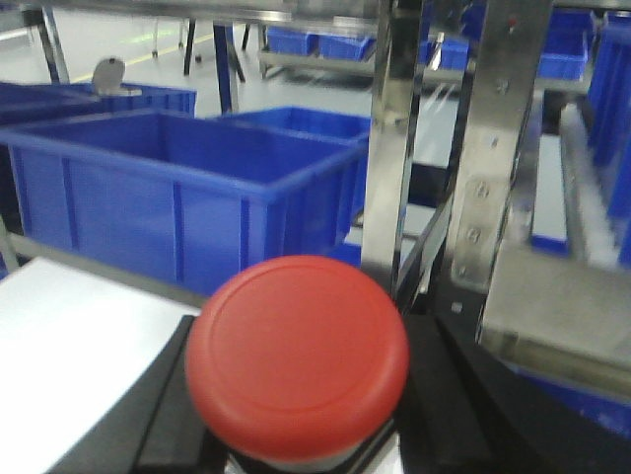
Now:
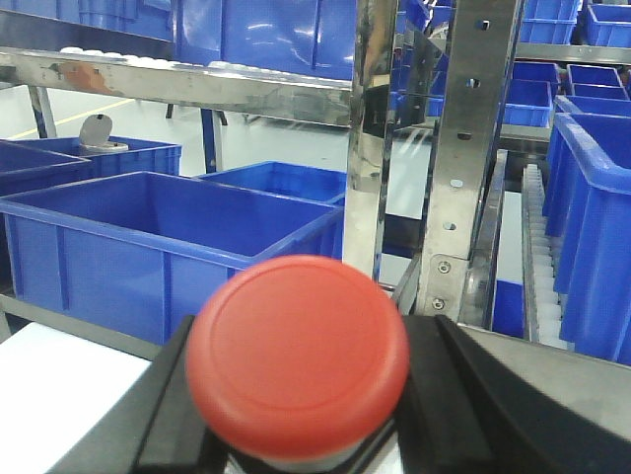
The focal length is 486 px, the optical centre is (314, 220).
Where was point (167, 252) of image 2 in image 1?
[176, 182]
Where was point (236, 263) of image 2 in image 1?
[250, 191]
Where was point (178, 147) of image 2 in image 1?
[193, 93]
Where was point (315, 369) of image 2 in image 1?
moved
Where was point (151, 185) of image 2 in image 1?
[163, 123]
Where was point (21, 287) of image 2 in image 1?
[28, 224]
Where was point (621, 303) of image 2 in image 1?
out of view
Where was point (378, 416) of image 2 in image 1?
on the gripper
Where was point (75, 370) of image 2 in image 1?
[82, 304]
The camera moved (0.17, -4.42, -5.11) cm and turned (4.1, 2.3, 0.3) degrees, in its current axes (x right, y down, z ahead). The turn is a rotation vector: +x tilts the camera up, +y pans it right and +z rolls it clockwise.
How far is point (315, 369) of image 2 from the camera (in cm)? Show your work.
Match in image 1: it moved, so can't triangulate
Depth by eye ≈ 7.9 cm
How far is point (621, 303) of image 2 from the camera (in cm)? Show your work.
Match in image 1: out of view, so can't triangulate
Depth by eye ≈ 37.5 cm
